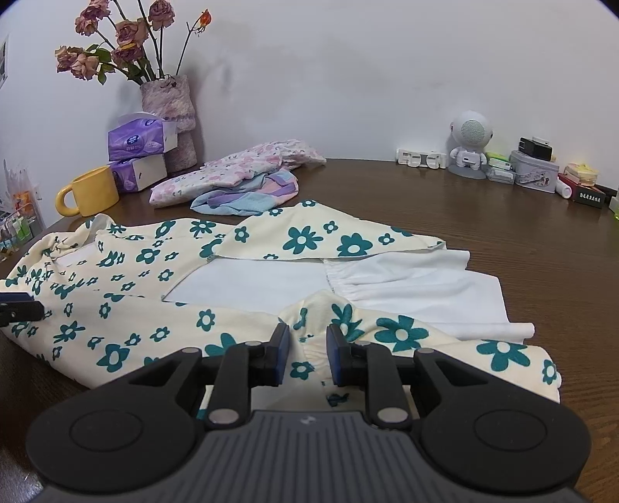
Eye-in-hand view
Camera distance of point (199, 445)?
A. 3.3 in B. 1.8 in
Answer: B.
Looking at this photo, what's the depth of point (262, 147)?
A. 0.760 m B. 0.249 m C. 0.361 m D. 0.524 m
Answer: D.
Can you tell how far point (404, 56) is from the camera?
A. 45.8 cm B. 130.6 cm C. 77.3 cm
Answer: A.
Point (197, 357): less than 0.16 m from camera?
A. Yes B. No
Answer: A.
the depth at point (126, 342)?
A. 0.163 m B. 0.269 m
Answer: A.
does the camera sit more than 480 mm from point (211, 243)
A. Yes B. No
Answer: B.
